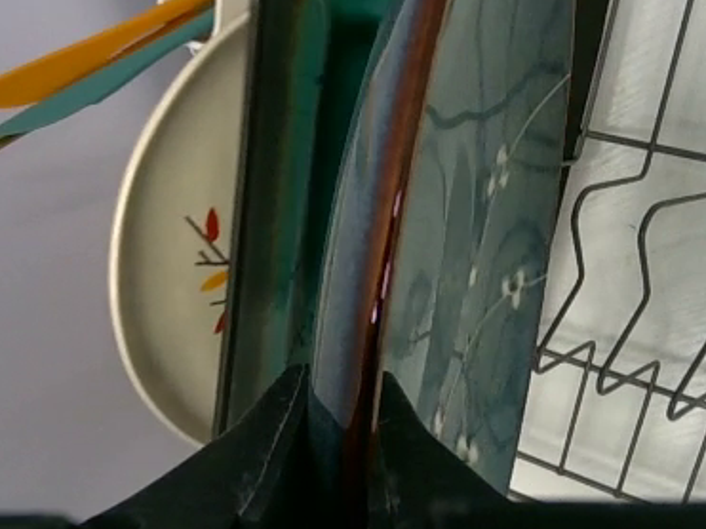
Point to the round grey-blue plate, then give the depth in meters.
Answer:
(491, 193), 0.181 meters

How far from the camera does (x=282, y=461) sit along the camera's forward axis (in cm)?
9.6

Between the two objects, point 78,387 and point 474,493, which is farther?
point 78,387

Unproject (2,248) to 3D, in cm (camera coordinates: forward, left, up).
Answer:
(35.4, 16.5, 0.7)

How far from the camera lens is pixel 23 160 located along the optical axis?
15.01 inches

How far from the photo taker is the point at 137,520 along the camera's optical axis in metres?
0.074

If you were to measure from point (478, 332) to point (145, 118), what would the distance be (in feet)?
1.060

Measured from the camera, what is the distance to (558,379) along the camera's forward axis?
1.265 feet

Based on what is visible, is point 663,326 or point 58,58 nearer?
point 58,58

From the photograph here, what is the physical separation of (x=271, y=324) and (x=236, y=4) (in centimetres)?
12.4

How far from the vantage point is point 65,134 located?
40.8 centimetres

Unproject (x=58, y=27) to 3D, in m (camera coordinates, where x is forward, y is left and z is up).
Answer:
(0.431, 0.168, 0.134)

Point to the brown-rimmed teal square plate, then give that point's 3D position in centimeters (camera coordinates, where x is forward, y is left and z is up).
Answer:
(311, 97), at (20.8, 1.1, 4.6)

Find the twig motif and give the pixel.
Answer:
(215, 280)

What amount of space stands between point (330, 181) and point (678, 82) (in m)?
0.191

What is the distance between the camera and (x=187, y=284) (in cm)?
27.4

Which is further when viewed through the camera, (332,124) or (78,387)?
(78,387)

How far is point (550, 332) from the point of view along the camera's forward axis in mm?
378

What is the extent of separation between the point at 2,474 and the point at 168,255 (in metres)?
0.135

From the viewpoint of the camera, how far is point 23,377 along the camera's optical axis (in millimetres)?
338
